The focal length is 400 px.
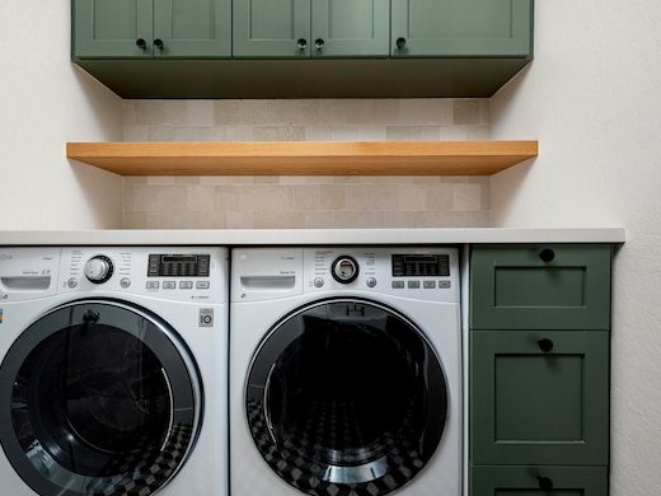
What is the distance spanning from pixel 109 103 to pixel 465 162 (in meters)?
1.58

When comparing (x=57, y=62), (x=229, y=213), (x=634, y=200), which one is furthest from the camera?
(x=229, y=213)

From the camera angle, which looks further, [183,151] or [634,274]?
[183,151]

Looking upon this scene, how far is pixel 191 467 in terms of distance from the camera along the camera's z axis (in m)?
1.15

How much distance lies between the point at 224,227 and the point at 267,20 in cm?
89

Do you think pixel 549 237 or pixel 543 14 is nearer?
pixel 549 237

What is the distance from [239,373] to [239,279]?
0.27m

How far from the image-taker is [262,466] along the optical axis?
46.1 inches

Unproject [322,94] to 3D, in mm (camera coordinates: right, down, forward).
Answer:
(-42, -711, 1881)

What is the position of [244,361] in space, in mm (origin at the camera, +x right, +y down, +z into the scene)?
(-250, 329, 1162)

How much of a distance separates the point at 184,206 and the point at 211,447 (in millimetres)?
1140

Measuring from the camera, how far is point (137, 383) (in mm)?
1141

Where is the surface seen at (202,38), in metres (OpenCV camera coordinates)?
(-0.48, -0.79, 1.50)

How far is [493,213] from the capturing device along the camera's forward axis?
1.95 m

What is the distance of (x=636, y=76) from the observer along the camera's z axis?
1095 mm

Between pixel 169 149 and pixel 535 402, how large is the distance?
153cm

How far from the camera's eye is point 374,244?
47.2 inches

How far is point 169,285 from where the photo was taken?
3.76ft

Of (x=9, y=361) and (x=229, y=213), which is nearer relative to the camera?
(x=9, y=361)

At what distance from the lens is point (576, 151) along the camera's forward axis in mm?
1340

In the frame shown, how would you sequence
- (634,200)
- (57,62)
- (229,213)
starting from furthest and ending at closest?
(229,213) > (57,62) > (634,200)

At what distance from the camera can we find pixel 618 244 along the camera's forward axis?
1.17 m

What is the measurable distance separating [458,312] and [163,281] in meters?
0.86
